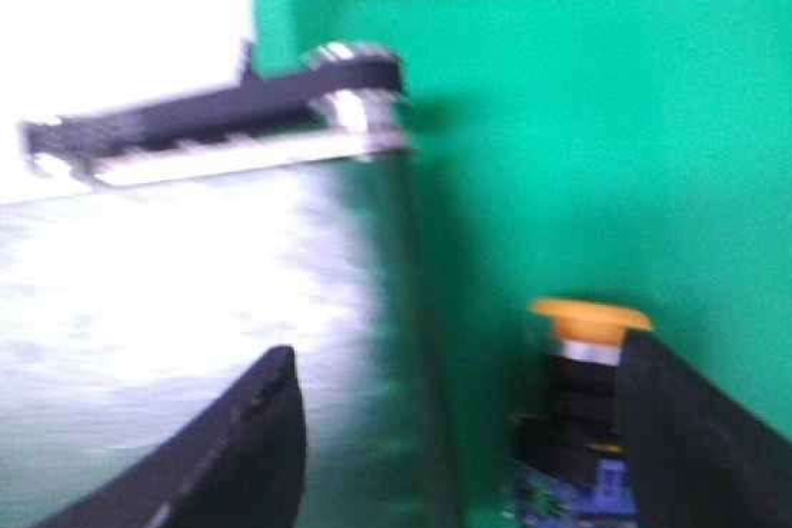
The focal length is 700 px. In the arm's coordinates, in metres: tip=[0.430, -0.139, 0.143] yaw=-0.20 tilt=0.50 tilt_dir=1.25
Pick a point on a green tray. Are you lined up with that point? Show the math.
Green tray: at (662, 66)
Spot straight below the gripper: (450, 358)
Error right in the picture ~ 0.081 m
Error up in the picture ~ 0.098 m
Picture right, in the arm's axes = (cos(yaw), sin(yaw)) = (cos(-0.20), sin(-0.20)) = (0.980, -0.199)
Picture up, in the arm's axes = (-sin(yaw), cos(yaw)) = (0.199, 0.980)
Move = error right * picture right + error up * picture up = 0.081 * (0.980, -0.199) + 0.098 * (0.199, 0.980) = (0.099, 0.080) m
New position = tip + move = (0.430, -0.139) + (0.099, 0.080) = (0.529, -0.059) m
Length of the move = sqrt(0.099**2 + 0.080**2) = 0.127 m
Lined up (within 0.02 m)? 0.127 >= 0.02, so no
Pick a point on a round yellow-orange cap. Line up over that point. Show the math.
Round yellow-orange cap: at (579, 321)
Spot straight below the gripper: (450, 358)
Error right in the picture ~ 0.041 m
Error up in the picture ~ 0.008 m
Picture right, in the arm's axes = (cos(yaw), sin(yaw)) = (cos(-0.20), sin(-0.20)) = (0.980, -0.199)
Picture up, in the arm's axes = (-sin(yaw), cos(yaw)) = (0.199, 0.980)
Move = error right * picture right + error up * picture up = 0.041 * (0.980, -0.199) + 0.008 * (0.199, 0.980) = (0.042, 0.000) m
New position = tip + move = (0.430, -0.139) + (0.042, 0.000) = (0.472, -0.139) m
Length of the move = sqrt(0.042**2 + 0.000**2) = 0.042 m
Already lined up (within 0.02 m)? 0.042 >= 0.02, so no
